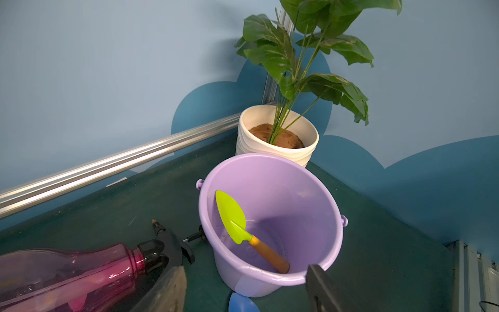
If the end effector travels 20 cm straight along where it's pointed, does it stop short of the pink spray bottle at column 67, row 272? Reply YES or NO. NO.
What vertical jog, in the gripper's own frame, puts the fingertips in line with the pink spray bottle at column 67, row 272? Down by 0.118 m.
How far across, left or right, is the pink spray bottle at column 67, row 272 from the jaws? Left by 0.225 m.
